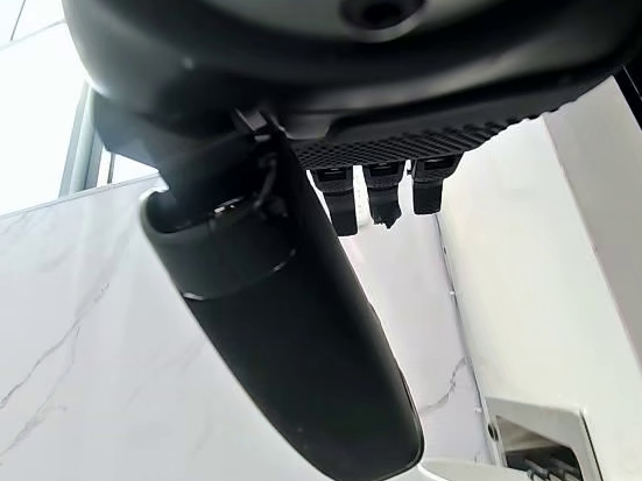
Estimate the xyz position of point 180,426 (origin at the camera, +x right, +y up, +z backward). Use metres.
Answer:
(-0.286, -0.379, -0.710)

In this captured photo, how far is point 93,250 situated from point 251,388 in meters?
1.076

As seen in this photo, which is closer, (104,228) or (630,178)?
(630,178)

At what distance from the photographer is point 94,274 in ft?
3.056

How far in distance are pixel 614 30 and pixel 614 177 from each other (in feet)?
0.504

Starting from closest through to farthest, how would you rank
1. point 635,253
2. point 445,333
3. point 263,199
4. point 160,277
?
point 263,199
point 635,253
point 445,333
point 160,277

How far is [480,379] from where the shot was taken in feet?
1.823

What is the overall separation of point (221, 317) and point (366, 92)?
0.043 meters

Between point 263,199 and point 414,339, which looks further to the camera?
point 414,339

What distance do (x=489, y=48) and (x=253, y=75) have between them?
32 millimetres

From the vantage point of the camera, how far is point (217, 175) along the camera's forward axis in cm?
5.7

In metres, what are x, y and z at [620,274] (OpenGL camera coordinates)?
(0.132, -0.015, -0.150)

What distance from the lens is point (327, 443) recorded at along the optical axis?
0.071m

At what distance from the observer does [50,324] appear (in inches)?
35.74

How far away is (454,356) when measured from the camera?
2.094ft

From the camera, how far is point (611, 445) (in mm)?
158

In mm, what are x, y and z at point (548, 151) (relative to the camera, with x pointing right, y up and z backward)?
(119, 46, -184)

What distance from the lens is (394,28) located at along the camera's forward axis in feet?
0.152

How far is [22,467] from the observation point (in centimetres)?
76.6

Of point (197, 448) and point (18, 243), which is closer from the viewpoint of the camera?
point (197, 448)

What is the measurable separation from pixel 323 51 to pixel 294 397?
5.9cm

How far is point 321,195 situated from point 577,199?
125 millimetres

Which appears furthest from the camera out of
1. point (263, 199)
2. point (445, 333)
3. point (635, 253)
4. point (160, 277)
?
point (160, 277)
